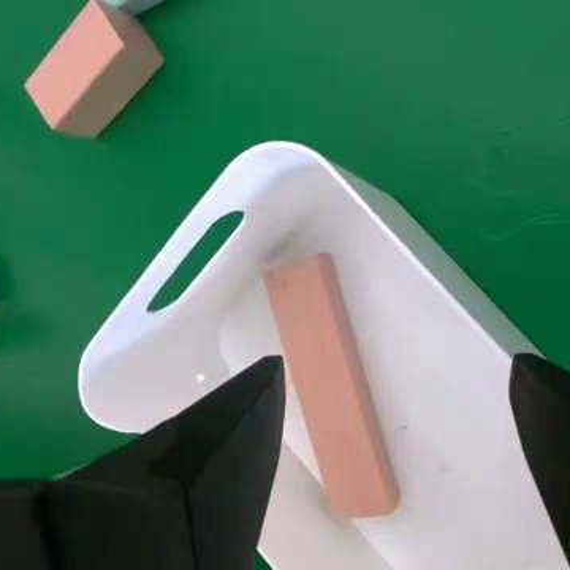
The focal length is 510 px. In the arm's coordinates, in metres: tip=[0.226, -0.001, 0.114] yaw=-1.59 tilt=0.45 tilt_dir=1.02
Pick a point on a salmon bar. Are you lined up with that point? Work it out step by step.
Salmon bar: at (331, 388)
Spot straight below the gripper: (472, 301)
Error right in the picture ≈ -0.060 m
Error up in the picture ≈ -0.043 m
Picture right, in the arm's axes = (cos(yaw), sin(yaw)) = (cos(-1.59), sin(-1.59)) = (-0.019, -1.000)
Picture up, in the arm's axes = (-sin(yaw), cos(yaw)) = (1.000, -0.019)
Move = error right × picture right + error up × picture up = -0.060 × (-0.019, -1.000) + (-0.043) × (1.000, -0.019) = (-0.042, 0.061) m
Target = tip + move = (0.226, -0.001) + (-0.042, 0.061) = (0.184, 0.060) m
Length of the move = √((-0.042)² + 0.061²) = 0.074 m
Lined up (within 0.02 m)? 0.074 ≥ 0.02, so no
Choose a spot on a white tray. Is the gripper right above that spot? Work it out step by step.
White tray: at (178, 357)
Spot straight below the gripper: (472, 301)
Error right in the picture ≈ -0.127 m
Error up in the picture ≈ -0.030 m
Picture right, in the arm's axes = (cos(yaw), sin(yaw)) = (cos(-1.59), sin(-1.59)) = (-0.019, -1.000)
Picture up, in the arm's axes = (-sin(yaw), cos(yaw)) = (1.000, -0.019)
Move = error right × picture right + error up × picture up = -0.127 × (-0.019, -1.000) + (-0.030) × (1.000, -0.019) = (-0.028, 0.128) m
Target = tip + move = (0.226, -0.001) + (-0.028, 0.128) = (0.198, 0.127) m
Length of the move = √((-0.028)² + 0.128²) = 0.131 m
Lined up (within 0.02 m)? 0.131 ≥ 0.02, so no
